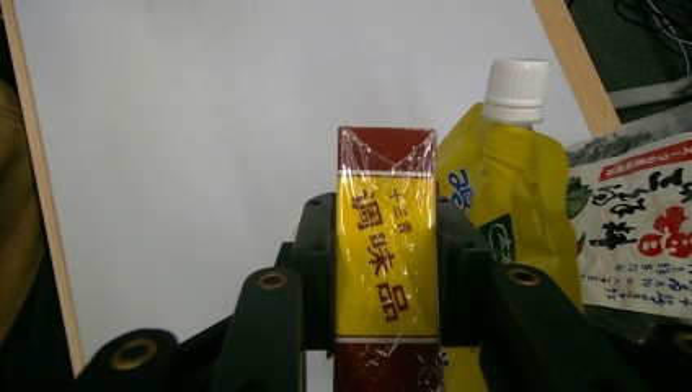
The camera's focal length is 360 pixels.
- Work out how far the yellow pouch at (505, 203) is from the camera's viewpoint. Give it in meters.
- 0.136 meters
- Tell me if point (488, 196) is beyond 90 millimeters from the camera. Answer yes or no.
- Yes
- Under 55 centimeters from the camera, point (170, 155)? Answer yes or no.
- Yes
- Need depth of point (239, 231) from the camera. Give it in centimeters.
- 28.7 centimeters
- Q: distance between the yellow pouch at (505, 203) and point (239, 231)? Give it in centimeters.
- 21.2 centimeters
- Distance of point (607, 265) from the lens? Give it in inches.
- 7.4 inches
